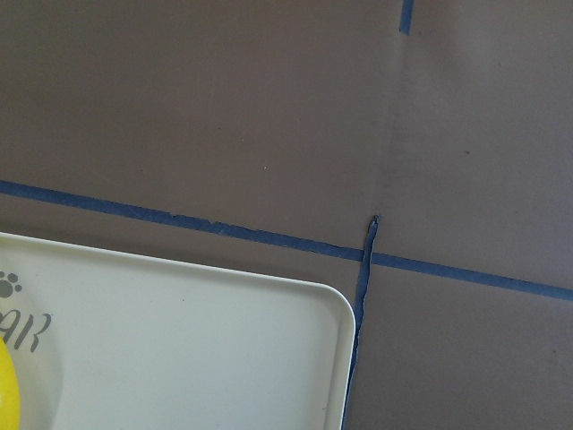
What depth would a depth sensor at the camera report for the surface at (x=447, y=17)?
38.9 centimeters
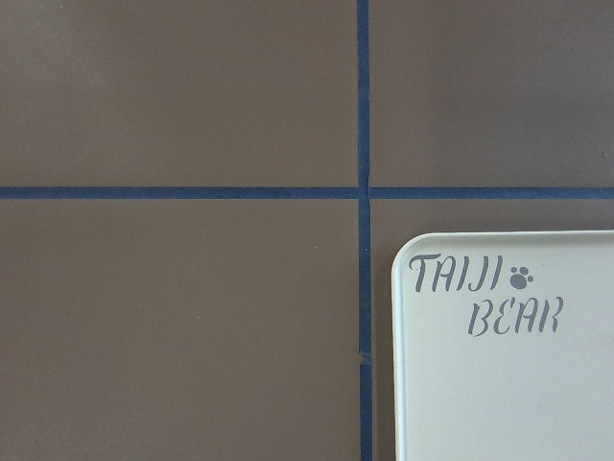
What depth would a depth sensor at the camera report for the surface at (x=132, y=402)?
35.9 centimeters
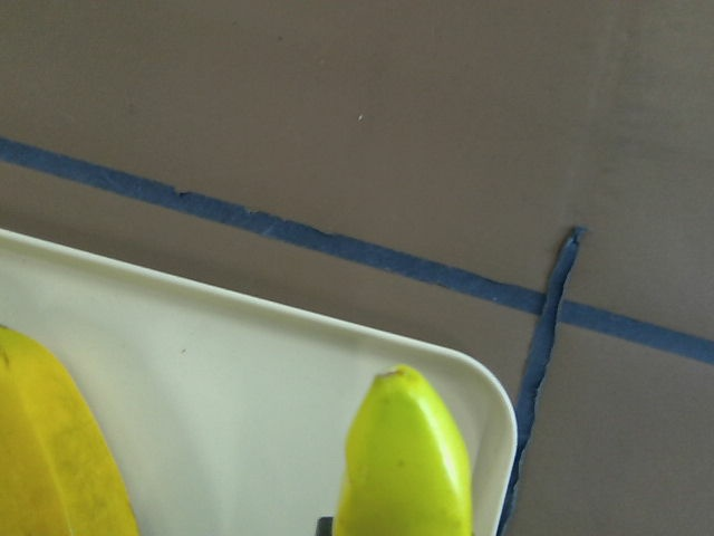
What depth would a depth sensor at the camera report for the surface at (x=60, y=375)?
20.1 centimeters
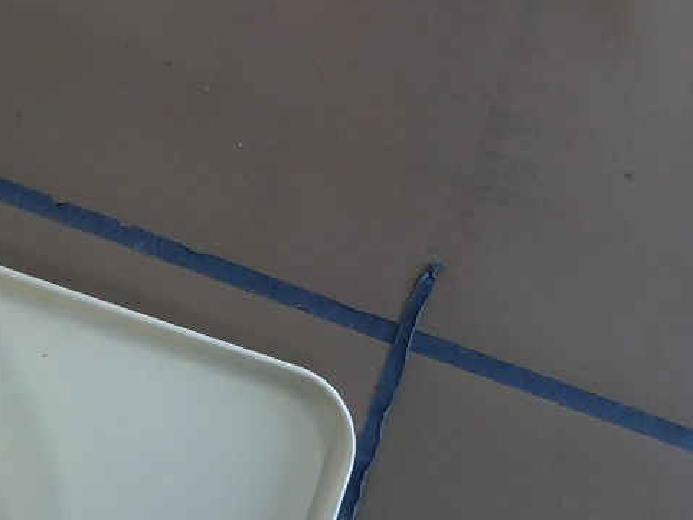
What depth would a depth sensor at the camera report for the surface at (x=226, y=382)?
29.0 centimeters
